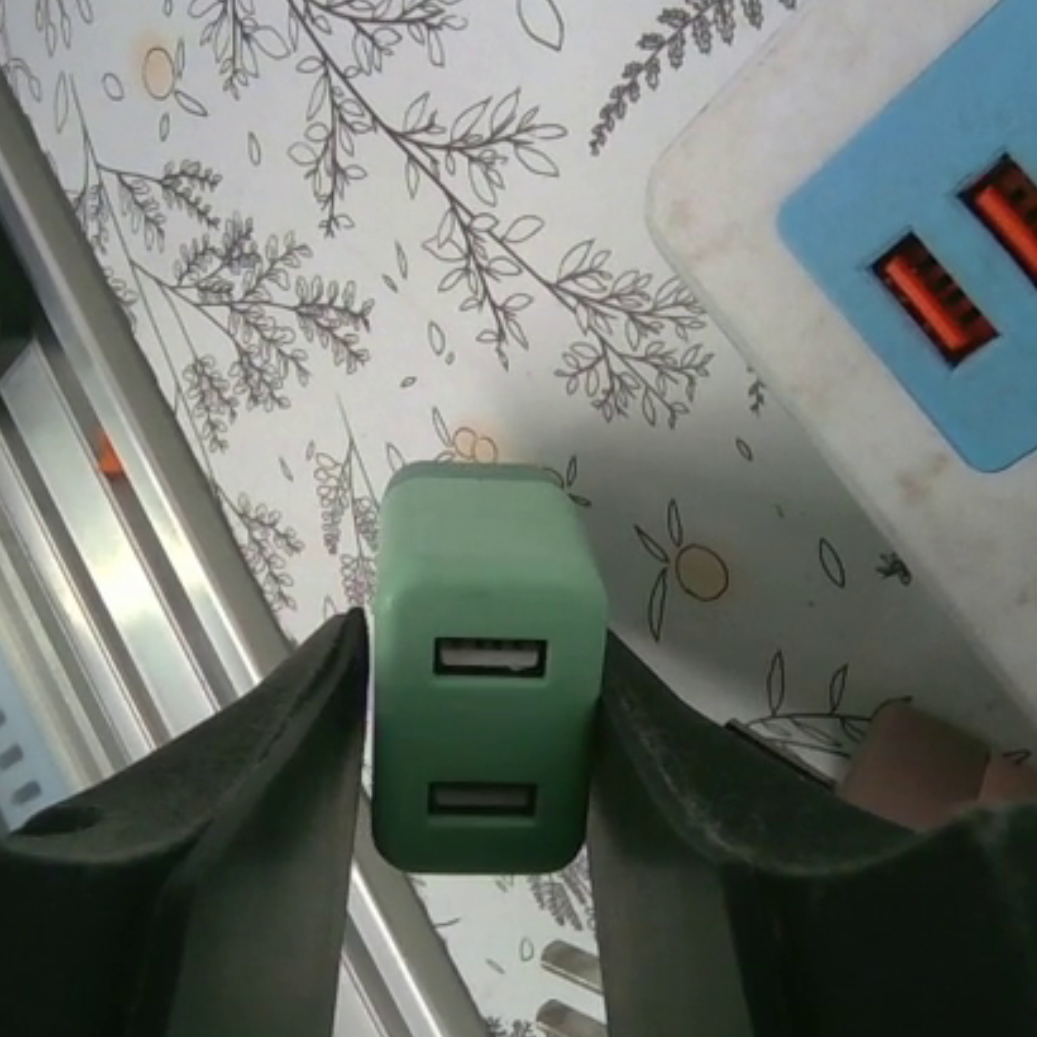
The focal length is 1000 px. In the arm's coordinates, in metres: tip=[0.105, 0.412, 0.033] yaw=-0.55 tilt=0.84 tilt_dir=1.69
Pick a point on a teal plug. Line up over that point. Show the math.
Teal plug: at (489, 595)
Going straight down, the gripper lands at: (540, 605)
Gap right in the picture ≈ 0.024 m (as if seen from straight overhead; perspective puts the point's pixel left of the landing spot)
Gap up in the picture ≈ 0.020 m
Picture right, in the arm's axes = (cos(yaw), sin(yaw)) = (cos(-0.55), sin(-0.55)) = (0.853, -0.523)
Picture up, in the arm's axes = (-sin(yaw), cos(yaw)) = (0.523, 0.853)
Move = gap right × picture right + gap up × picture up = 0.024 × (0.853, -0.523) + 0.020 × (0.523, 0.853) = (0.031, 0.005) m
Goal = tip + move = (0.105, 0.412) + (0.031, 0.005) = (0.136, 0.417) m
Length of the move = √(0.031² + 0.005²) = 0.031 m
Already lined up (within 0.02 m)? 0.031 ≥ 0.02, so no
